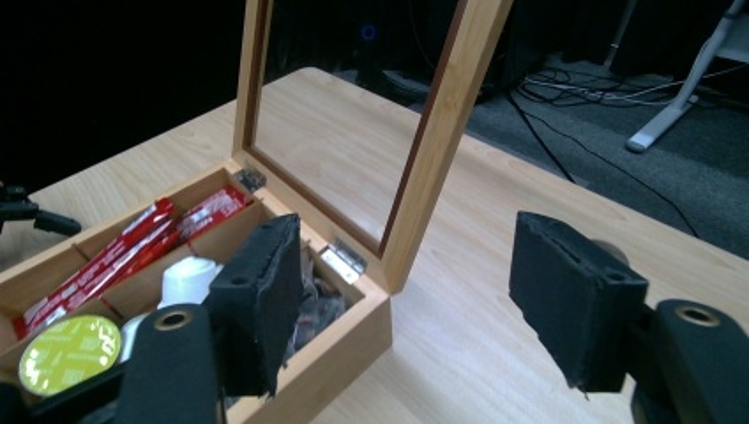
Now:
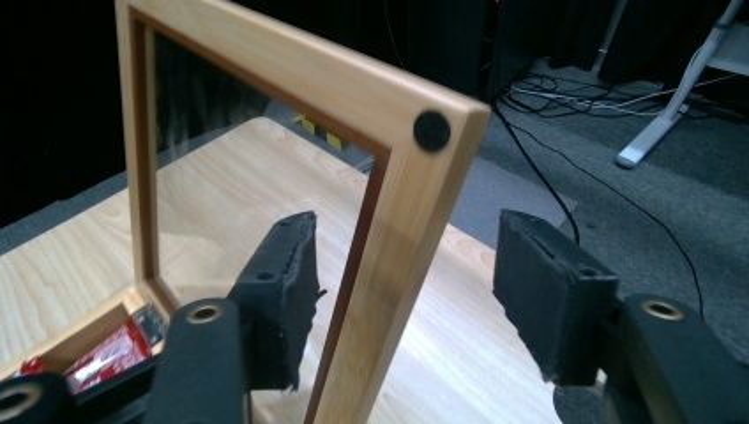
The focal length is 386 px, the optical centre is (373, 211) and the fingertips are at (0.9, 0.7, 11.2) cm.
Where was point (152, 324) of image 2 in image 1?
[249, 181]
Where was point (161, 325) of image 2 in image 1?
[259, 179]
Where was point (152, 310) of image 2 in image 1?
[250, 171]
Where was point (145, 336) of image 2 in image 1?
[244, 190]
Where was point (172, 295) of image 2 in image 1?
[269, 157]
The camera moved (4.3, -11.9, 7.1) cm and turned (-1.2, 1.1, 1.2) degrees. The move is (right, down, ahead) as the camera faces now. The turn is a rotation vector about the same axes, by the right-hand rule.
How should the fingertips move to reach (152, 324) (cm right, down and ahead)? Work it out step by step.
In image 1: (249, 181)
Lens distortion: small
Without the rotation = (249, 181) rotated by (1.2, -1.1, -1.2) degrees = (240, 175)
Parallax in y = 175 − 324 = -149 px
Pixels from centre = 175 − 211 = -36 px
Depth = (focal length × move down − pixels from centre × move ahead) / parallax = (386 × (-11.9) − (-36) × 7.1) / (-149) = (-4593.4 − (-255.6)) / (-149) = -4337.8 / (-149) = 29.1 cm
Right of the camera ≈ -16.9 cm
Down from the camera ≈ 8.6 cm
From the fingertips = (right, down, depth) − fingertips = (-16.9, 8.6, 29.1) − (0.9, 0.7, 11.2) = (-17.8, 7.9, 17.9) cm
Between the fingers? no
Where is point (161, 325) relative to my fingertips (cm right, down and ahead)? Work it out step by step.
In image 1: (259, 179)
Lens distortion: small
Without the rotation = (259, 179) rotated by (1.2, -1.1, -1.2) degrees = (250, 173)
Parallax in y = 173 − 325 = -152 px
Pixels from centre = 173 − 211 = -38 px
Depth = (focal length × move down − pixels from centre × move ahead) / parallax = (386 × (-11.9) − (-38) × 7.1) / (-152) = (-4593.4 − (-269.8)) / (-152) = -4323.6 / (-152) = 28.4 cm
Right of the camera ≈ -15.8 cm
Down from the camera ≈ 8.5 cm
From the fingertips = (right, down, depth) − fingertips = (-15.8, 8.5, 28.4) − (0.9, 0.7, 11.2) = (-16.7, 7.8, 17.2) cm
Between the fingers? no
